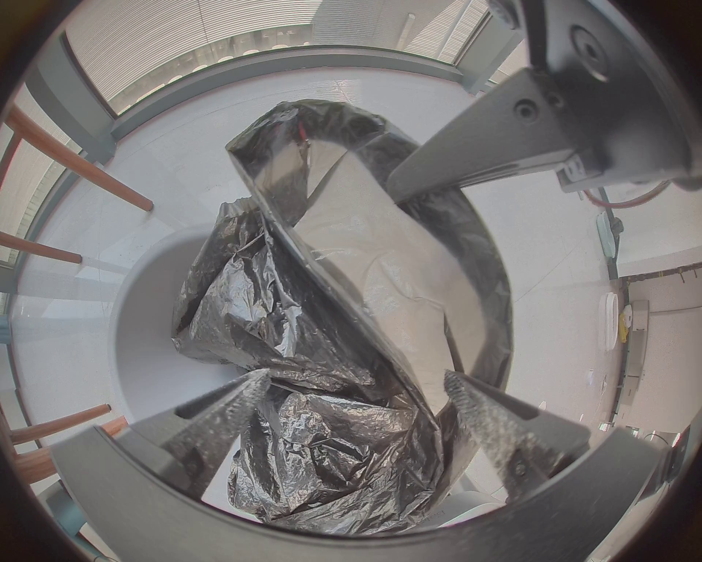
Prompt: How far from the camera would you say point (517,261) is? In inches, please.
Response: 17.8

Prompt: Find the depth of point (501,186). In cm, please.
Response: 47.1

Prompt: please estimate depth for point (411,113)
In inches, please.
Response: 17.2

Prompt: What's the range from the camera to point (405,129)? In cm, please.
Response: 42.4

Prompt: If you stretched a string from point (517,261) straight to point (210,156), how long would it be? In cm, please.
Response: 86.7

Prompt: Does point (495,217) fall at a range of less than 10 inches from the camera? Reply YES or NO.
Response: NO

